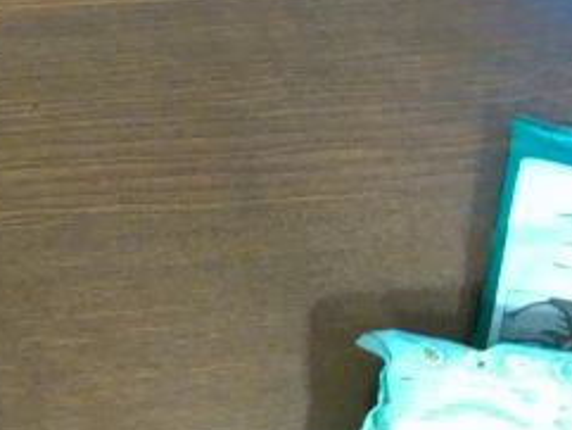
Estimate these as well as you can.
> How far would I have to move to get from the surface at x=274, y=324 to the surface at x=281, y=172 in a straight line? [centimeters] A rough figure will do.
My estimate is 7 cm.
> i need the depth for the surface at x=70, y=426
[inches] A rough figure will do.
Somewhere near 13 in.
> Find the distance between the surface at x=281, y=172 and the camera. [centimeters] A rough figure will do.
Estimated at 38 cm.
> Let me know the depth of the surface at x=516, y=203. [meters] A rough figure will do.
Around 0.39 m.
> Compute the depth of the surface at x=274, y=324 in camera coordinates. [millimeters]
Somewhere near 368 mm.
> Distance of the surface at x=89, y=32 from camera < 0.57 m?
Yep.
